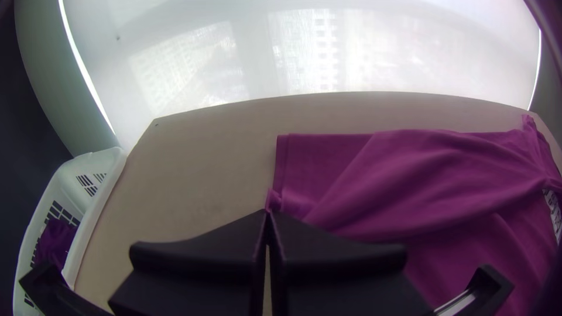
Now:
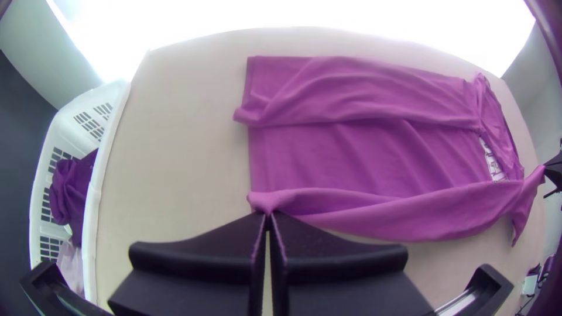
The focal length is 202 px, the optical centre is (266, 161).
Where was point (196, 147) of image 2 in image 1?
hidden
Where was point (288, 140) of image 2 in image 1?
hidden
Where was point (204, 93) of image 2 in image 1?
[210, 187]
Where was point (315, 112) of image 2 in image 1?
[390, 229]
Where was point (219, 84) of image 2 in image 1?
[234, 175]
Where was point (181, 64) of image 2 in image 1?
[188, 139]
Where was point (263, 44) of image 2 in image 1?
[299, 116]
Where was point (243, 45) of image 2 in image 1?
[272, 117]
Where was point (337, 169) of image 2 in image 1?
hidden
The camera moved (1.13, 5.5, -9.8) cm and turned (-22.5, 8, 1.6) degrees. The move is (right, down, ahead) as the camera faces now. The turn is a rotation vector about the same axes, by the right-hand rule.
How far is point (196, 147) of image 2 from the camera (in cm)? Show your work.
In image 1: hidden, so can't triangulate
Depth by eye ≈ 24.4 cm
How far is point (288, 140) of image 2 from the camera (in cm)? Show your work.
In image 1: hidden, so can't triangulate
Depth by eye ≈ 23.6 cm
